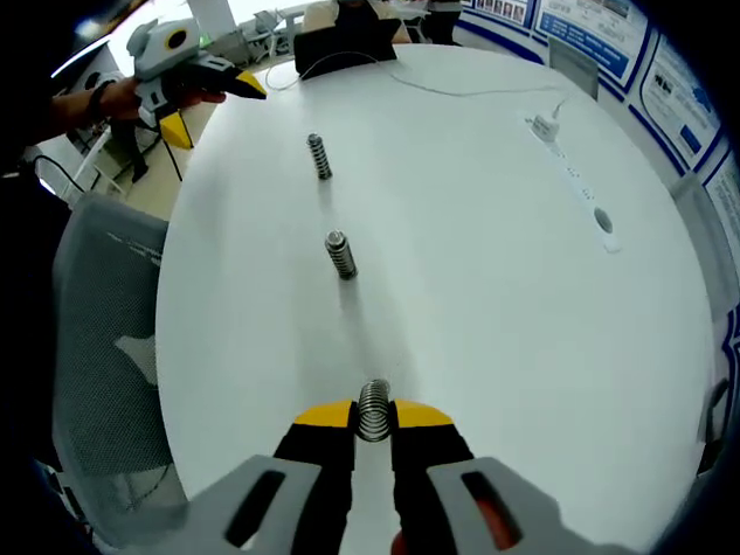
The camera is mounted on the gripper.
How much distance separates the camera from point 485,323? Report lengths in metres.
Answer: I'd say 0.188 metres.
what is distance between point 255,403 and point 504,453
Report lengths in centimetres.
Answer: roughly 21.8 centimetres
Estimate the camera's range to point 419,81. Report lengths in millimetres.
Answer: Around 347 millimetres.
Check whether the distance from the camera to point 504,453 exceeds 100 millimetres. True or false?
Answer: True.
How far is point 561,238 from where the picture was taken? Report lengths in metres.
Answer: 0.211 metres from the camera.
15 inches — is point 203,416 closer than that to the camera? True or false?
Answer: True.
